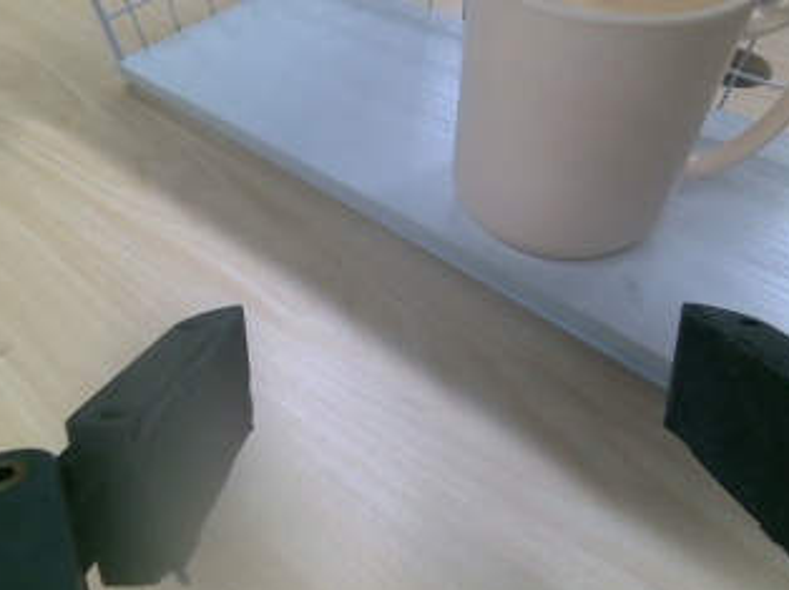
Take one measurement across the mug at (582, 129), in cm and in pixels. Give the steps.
Physical size ≈ 11.1 cm
Edges: (458, 129), (782, 129)
Apparent size = 782 - 458 = 324 px
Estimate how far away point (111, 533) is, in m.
0.07
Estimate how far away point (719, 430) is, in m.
0.09
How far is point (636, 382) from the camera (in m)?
0.19
